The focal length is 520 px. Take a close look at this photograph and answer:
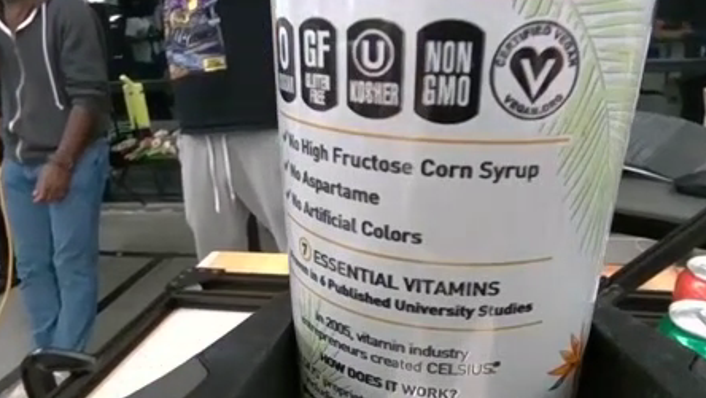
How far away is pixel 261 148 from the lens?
1.420 meters

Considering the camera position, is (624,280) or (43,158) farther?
(43,158)

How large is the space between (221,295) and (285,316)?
0.600 metres

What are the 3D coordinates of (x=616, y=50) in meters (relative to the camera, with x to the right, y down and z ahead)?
(0.032, -0.018, 0.063)

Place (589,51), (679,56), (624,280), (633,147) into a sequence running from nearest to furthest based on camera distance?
(589,51)
(624,280)
(633,147)
(679,56)

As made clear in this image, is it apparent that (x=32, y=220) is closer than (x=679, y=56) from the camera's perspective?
Yes

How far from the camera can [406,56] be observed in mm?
61

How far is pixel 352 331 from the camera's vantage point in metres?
0.076

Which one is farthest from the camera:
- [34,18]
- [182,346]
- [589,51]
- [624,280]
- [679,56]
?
[679,56]

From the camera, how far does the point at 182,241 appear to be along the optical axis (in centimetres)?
308.5

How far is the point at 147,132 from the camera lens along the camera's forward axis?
2.108 metres

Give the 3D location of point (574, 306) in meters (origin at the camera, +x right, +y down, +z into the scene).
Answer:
(0.033, 0.016, 0.074)

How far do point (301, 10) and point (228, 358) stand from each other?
0.052m

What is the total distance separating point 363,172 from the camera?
0.067 metres

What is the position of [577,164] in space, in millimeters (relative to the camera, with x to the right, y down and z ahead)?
(29, -4, 66)

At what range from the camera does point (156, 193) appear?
371.9 cm

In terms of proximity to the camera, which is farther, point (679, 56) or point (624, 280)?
point (679, 56)

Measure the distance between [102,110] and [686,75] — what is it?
3.299m

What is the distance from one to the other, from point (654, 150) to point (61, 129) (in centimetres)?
166.1

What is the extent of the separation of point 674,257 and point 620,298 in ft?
0.229

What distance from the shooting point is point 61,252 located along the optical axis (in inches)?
69.49

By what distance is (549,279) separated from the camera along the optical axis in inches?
2.75

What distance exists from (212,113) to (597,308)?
133.0 cm
